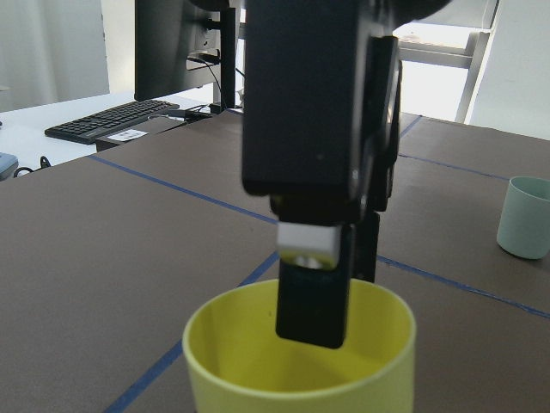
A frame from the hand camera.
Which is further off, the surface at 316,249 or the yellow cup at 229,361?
The yellow cup at 229,361

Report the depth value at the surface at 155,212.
51.7 cm

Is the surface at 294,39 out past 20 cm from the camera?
Nope

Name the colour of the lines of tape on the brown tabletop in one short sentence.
The lines of tape are blue.

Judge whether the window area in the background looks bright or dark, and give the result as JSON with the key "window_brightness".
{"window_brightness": "bright"}

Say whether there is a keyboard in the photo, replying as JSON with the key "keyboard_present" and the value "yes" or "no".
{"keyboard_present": "yes"}

